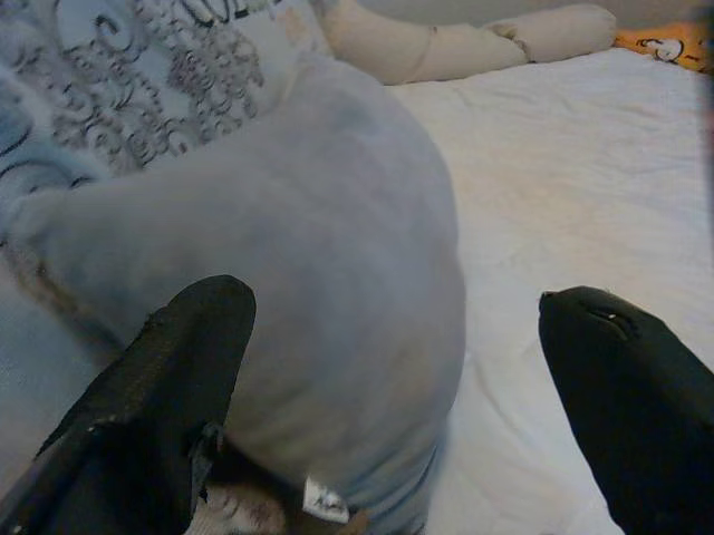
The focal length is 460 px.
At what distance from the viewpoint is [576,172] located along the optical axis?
65.5cm

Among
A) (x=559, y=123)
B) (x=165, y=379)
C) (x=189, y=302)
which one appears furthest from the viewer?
(x=559, y=123)

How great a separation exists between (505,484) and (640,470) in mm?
277

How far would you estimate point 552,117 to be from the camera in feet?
2.743

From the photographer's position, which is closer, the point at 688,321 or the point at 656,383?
the point at 656,383

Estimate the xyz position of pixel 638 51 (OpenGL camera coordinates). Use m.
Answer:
(0.666, 0.524, -1.094)

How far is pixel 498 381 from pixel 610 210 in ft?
1.052

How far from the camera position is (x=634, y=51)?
110.1 centimetres

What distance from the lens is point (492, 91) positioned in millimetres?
987

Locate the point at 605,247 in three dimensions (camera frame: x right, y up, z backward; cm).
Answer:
(26.9, 2.3, -50.3)

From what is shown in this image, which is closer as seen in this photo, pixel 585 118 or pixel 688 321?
pixel 688 321

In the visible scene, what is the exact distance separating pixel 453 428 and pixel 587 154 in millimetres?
540

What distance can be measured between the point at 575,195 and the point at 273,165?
1.595 ft

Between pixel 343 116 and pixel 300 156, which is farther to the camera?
pixel 343 116

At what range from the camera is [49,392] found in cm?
19.0

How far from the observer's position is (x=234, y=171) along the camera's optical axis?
0.233 m

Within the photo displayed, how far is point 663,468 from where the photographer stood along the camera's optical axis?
64mm

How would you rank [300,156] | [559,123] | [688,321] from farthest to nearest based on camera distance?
[559,123]
[688,321]
[300,156]

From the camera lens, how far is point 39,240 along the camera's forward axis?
193mm

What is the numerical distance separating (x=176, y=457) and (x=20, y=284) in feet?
0.574

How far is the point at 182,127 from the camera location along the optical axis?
33.8 centimetres

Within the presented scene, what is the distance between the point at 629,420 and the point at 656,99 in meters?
0.986

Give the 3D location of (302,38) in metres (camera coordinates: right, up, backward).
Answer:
(-0.083, 0.324, -0.637)
